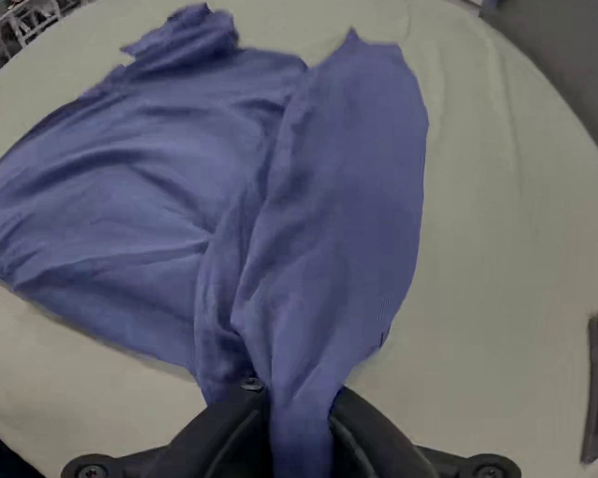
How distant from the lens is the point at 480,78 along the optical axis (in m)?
0.31

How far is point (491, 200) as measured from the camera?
0.649ft

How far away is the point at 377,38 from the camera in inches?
12.90

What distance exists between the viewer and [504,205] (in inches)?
7.77

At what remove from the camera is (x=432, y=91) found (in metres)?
0.26

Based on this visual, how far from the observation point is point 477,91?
11.40 inches

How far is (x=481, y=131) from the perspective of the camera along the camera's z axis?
24.3 cm

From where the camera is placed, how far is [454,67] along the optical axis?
1.035 ft

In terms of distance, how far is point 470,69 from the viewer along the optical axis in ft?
1.06
